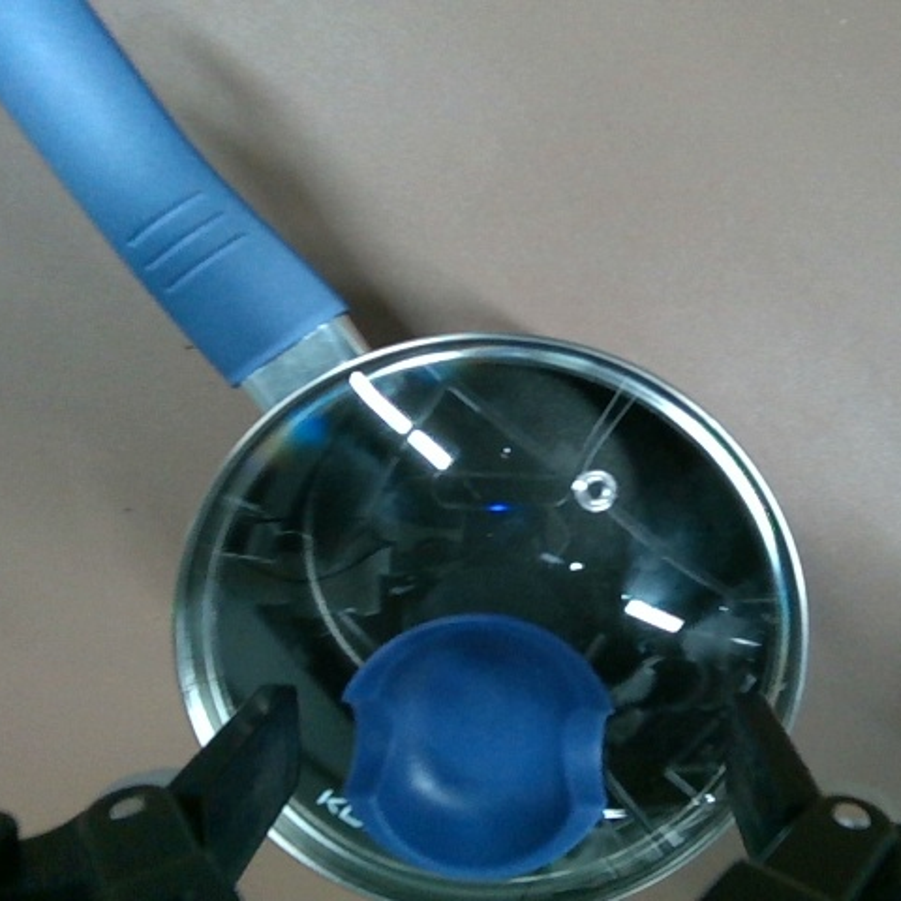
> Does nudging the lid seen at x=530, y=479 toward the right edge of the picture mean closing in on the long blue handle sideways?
no
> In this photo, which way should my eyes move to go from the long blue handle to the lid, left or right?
right
